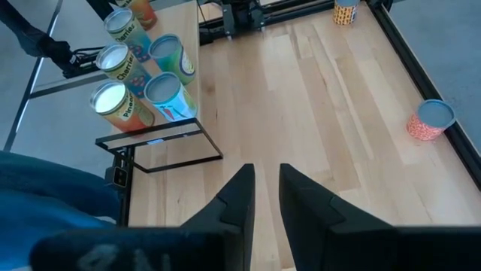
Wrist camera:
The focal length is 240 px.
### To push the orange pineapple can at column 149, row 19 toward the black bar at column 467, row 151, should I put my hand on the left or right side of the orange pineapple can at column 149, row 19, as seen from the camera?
Left

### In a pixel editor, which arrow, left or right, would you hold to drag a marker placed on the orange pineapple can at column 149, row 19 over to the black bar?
Right

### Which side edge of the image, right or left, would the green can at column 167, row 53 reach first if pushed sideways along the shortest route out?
Left

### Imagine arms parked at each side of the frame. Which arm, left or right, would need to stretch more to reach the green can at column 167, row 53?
Right

